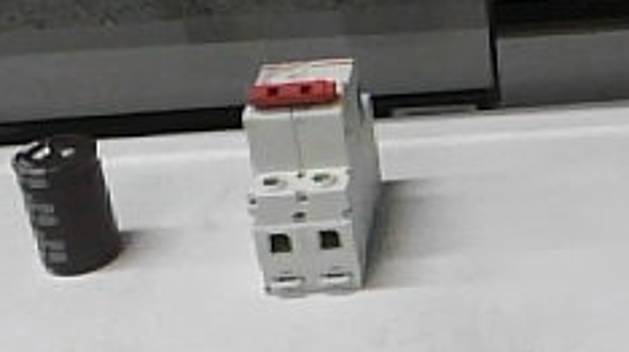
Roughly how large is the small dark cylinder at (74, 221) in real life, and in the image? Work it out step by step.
Real span: about 5.2 cm
Edge pixels: (49, 137), (89, 271)
Apparent span = sqrt((89 - 49)^2 + (271 - 137)^2) = 140 px
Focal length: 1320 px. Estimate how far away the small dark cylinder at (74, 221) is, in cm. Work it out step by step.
Depth = focal length * real span / apparent span = 1320 * 5.2 / 140 = 49.0 cm
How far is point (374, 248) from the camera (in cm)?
49.9
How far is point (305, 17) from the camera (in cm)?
57.4
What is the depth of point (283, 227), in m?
0.460
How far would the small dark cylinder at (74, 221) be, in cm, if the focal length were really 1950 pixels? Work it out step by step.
Depth = focal length * real span / apparent span = 1950 * 5.2 / 140 = 72.4 cm
